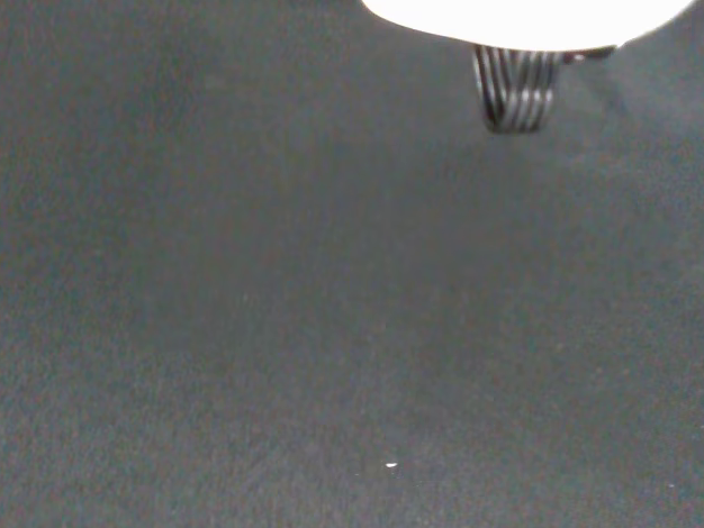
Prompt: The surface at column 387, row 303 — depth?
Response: Approximately 24.0 cm.

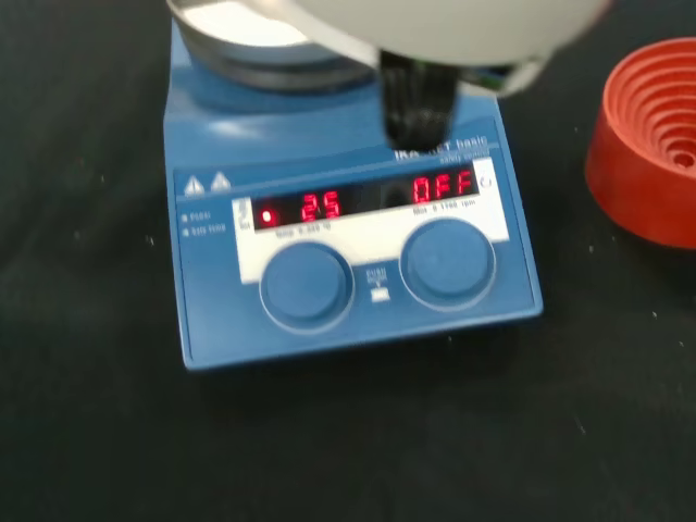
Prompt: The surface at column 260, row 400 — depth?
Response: Approximately 30.4 cm.

